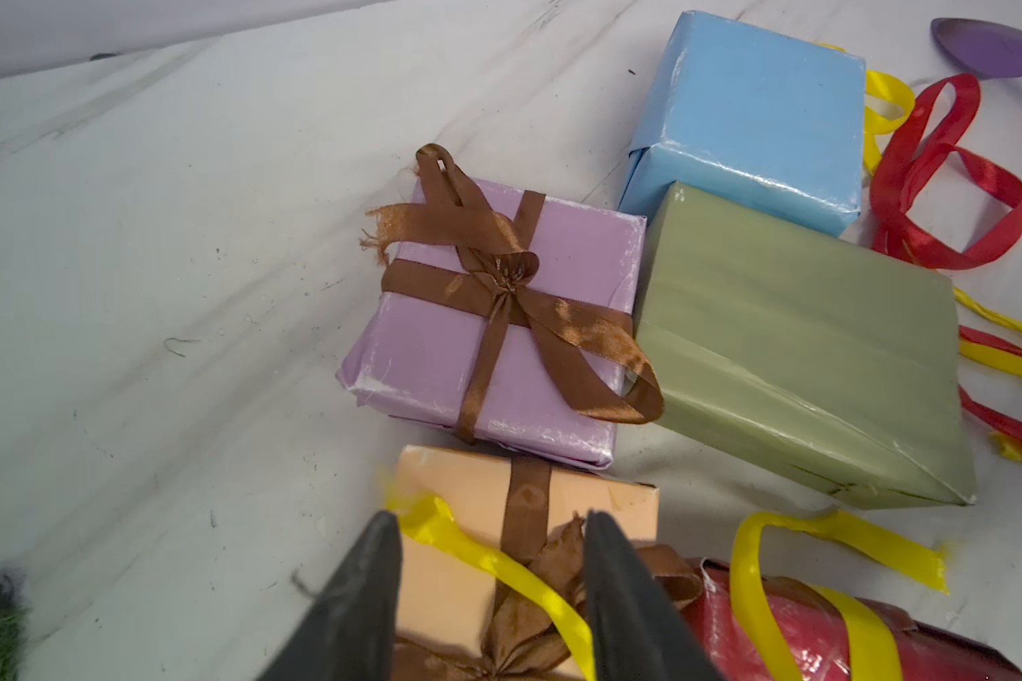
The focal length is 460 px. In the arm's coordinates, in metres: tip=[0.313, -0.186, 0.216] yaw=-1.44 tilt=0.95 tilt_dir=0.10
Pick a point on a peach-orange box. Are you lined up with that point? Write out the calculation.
Peach-orange box: pixel (458, 581)
Where the gripper would land, going straight down: (490, 535)
Offset right in the picture ≈ -0.014 m
Offset up in the picture ≈ -0.017 m
Picture right, in the arm's axes = (cos(yaw), sin(yaw)) = (cos(-1.44), sin(-1.44)) = (0.130, -0.991)
Picture up, in the arm's axes = (-sin(yaw), cos(yaw)) = (0.991, 0.130)
Move = offset right * picture right + offset up * picture up = -0.014 * (0.130, -0.991) + (-0.017) * (0.991, 0.130) = (-0.019, 0.012) m
Target = tip + move = (0.313, -0.186) + (-0.019, 0.012) = (0.294, -0.174) m
Distance to move = sqrt((-0.019)^2 + 0.012^2) = 0.022 m
Lined up (within 0.02 m)? 0.022 >= 0.02, so no
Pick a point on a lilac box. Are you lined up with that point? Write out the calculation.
Lilac box: pixel (437, 343)
Where the gripper would land, going straight down: (490, 535)
Offset right in the picture ≈ -0.028 m
Offset up in the picture ≈ 0.081 m
Picture right, in the arm's axes = (cos(yaw), sin(yaw)) = (cos(-1.44), sin(-1.44)) = (0.130, -0.991)
Picture up, in the arm's axes = (-sin(yaw), cos(yaw)) = (0.991, 0.130)
Move = offset right * picture right + offset up * picture up = -0.028 * (0.130, -0.991) + 0.081 * (0.991, 0.130) = (0.077, 0.038) m
Target = tip + move = (0.313, -0.186) + (0.077, 0.038) = (0.390, -0.148) m
Distance to move = sqrt(0.077^2 + 0.038^2) = 0.086 m
Lined up (within 0.02 m)? 0.086 >= 0.02, so no
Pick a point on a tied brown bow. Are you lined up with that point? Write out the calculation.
Tied brown bow: pixel (501, 282)
Where the gripper would land, going straight down: (490, 535)
Offset right in the picture ≈ 0.005 m
Offset up in the picture ≈ 0.111 m
Picture right, in the arm's axes = (cos(yaw), sin(yaw)) = (cos(-1.44), sin(-1.44)) = (0.130, -0.991)
Picture up, in the arm's axes = (-sin(yaw), cos(yaw)) = (0.991, 0.130)
Move = offset right * picture right + offset up * picture up = 0.005 * (0.130, -0.991) + 0.111 * (0.991, 0.130) = (0.111, 0.009) m
Target = tip + move = (0.313, -0.186) + (0.111, 0.009) = (0.424, -0.177) m
Distance to move = sqrt(0.111^2 + 0.009^2) = 0.111 m
Lined up (within 0.02 m)? 0.111 >= 0.02, so no
